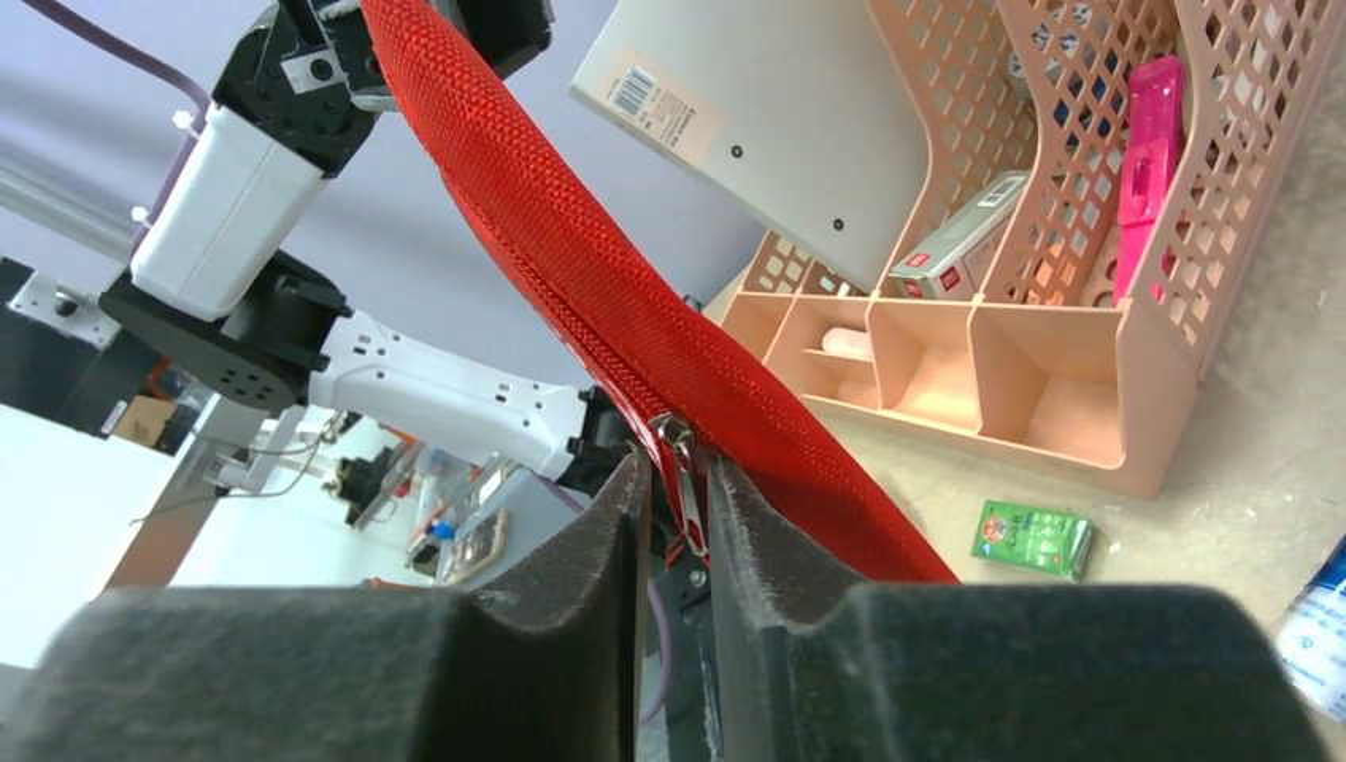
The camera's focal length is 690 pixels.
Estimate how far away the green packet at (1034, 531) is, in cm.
37.3
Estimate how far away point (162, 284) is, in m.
0.410
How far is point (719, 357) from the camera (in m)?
0.133
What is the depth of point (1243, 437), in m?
0.333
